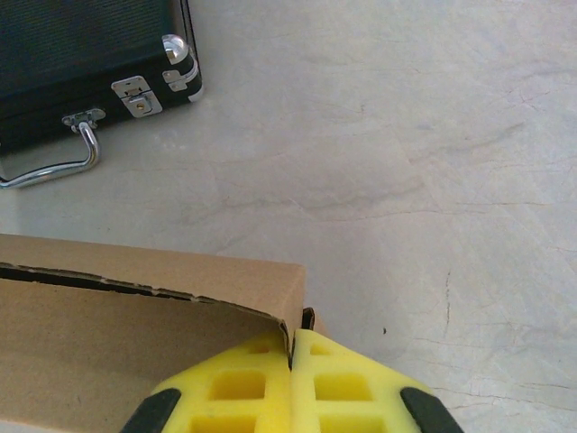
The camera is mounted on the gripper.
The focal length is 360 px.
1. If only the left half of the picture were kept, would the chrome latch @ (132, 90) be cropped out?
A: no
B: yes
A: no
2. If the photo were read like a map with north at the top, which of the chrome latch or the metal handle would be further south?
A: the metal handle
B: the chrome latch
A: the metal handle
